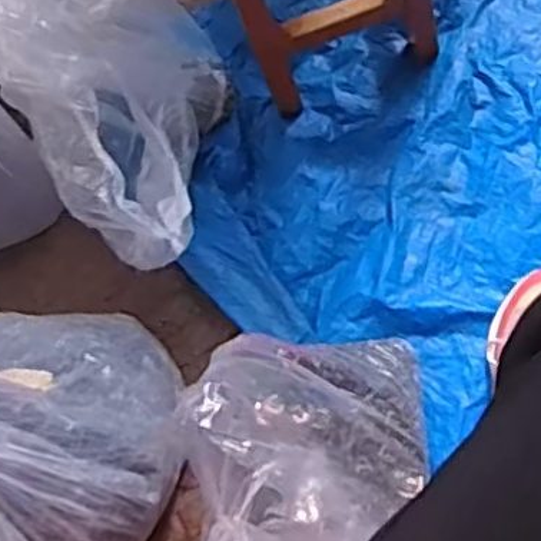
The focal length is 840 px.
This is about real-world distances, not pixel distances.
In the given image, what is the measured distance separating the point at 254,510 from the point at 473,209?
1.379ft

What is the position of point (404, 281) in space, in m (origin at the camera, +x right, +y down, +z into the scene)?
(0.151, 0.012, 0.945)

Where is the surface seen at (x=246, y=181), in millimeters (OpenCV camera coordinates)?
(-28, -112, 1051)

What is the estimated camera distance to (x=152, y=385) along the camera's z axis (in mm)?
902

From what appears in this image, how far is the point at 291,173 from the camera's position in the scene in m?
1.033

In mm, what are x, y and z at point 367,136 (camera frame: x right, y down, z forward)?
(120, -167, 1036)

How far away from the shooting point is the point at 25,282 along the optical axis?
1.086 metres

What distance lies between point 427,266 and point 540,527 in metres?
0.548

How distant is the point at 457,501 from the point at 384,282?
50.6 centimetres

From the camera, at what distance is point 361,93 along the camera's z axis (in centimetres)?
106.0

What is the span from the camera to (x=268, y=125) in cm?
109.3

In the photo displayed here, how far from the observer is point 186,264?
981 millimetres

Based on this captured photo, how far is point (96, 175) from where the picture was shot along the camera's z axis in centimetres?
88.7

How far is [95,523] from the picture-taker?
0.770 meters

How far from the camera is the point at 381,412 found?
0.808 metres
